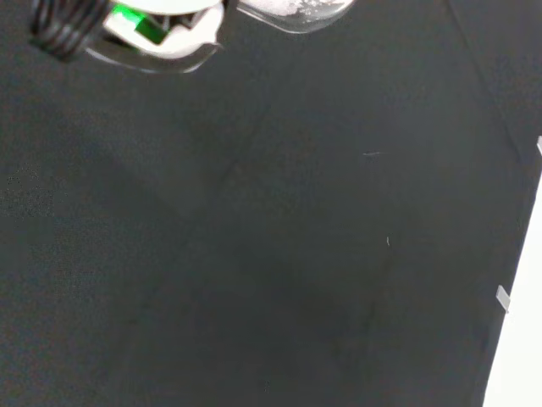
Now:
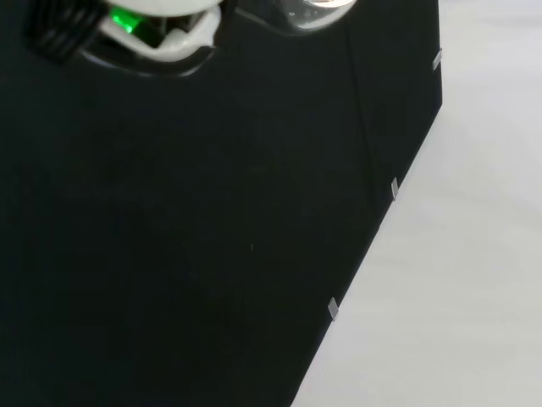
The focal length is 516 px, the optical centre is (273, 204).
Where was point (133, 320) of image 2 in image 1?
[275, 340]
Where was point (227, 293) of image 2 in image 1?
[372, 298]
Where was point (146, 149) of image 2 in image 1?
[245, 158]
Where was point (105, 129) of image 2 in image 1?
[199, 145]
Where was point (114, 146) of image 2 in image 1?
[212, 161]
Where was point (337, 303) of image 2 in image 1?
[507, 293]
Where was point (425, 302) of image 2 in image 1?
out of view
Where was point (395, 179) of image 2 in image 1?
[540, 138]
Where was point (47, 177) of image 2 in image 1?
[152, 205]
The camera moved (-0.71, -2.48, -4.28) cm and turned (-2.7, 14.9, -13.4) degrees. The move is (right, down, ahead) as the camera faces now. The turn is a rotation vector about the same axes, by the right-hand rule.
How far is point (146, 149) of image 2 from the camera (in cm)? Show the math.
Same point in image 1: (245, 158)
Lens distortion: small
With the camera's turn undone = (245, 158) rotated by (2.7, -14.9, 13.4) degrees = (121, 109)
Shift in y = 109 - 149 = -40 px
Pixels from centre = 109 - 204 = -95 px
Depth = (focal length × move down - pixels from centre × move ahead) / shift = (516 × (-2.48) - (-95) × (-4.28)) / (-40) = (-1279.68 - 406.6) / (-40) = -1686.28 / (-40) = 42.2 cm
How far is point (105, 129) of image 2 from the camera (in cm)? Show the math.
Same point in image 1: (199, 145)
Lens distortion: small
With the camera's turn undone = (199, 145) rotated by (2.7, -14.9, 13.4) degrees = (74, 82)
Shift in y = 82 - 129 = -47 px
Pixels from centre = 82 - 204 = -122 px
Depth = (focal length × move down - pixels from centre × move ahead) / shift = (516 × (-2.48) - (-122) × (-4.28)) / (-47) = (-1279.68 - 522.16) / (-47) = -1801.84 / (-47) = 38.3 cm
